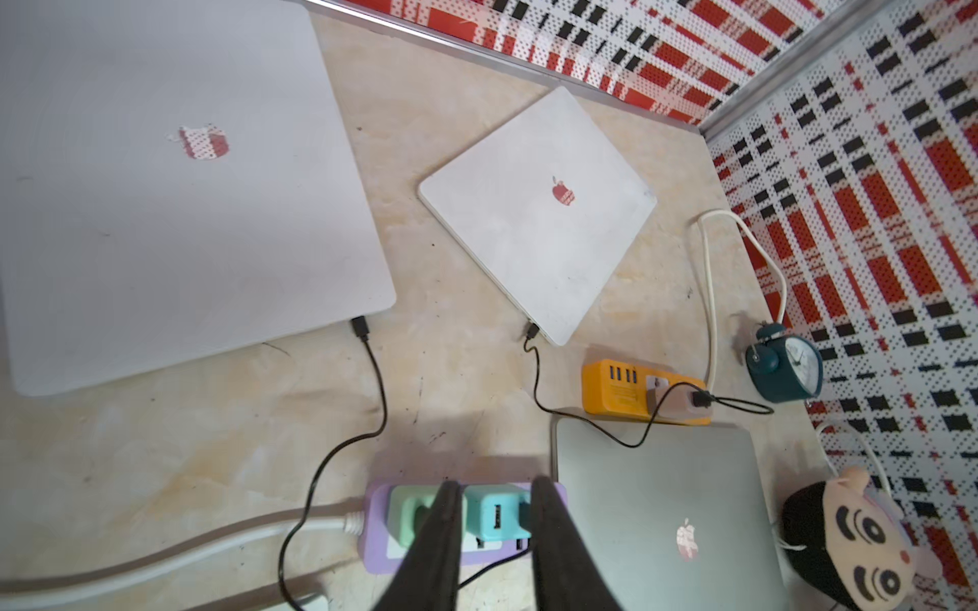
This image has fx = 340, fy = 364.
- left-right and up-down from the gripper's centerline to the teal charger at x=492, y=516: right by 0 centimeters, then down by 12 centimeters
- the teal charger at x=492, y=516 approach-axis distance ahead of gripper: 7 centimeters
